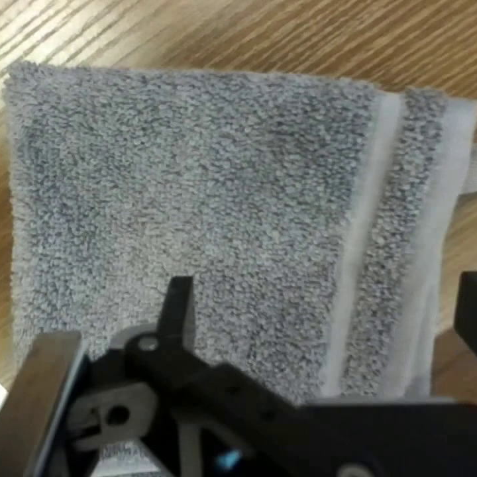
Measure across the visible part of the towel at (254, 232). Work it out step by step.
Actual size: about 18.5 cm
Edge pixels: (12, 203), (440, 255)
Size in the image = sqrt((440 - 12)^2 + (255 - 203)^2) = 431 px
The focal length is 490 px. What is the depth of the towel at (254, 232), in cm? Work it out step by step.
Depth = focal length * actual size / size in the image = 490 * 18.5 / 431 = 21.0 cm
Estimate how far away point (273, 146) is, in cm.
20.0
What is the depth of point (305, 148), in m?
0.199
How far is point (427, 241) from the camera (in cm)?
20.6
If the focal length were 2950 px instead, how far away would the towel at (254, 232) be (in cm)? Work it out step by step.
Depth = focal length * actual size / size in the image = 2950 * 18.5 / 431 = 126.6 cm
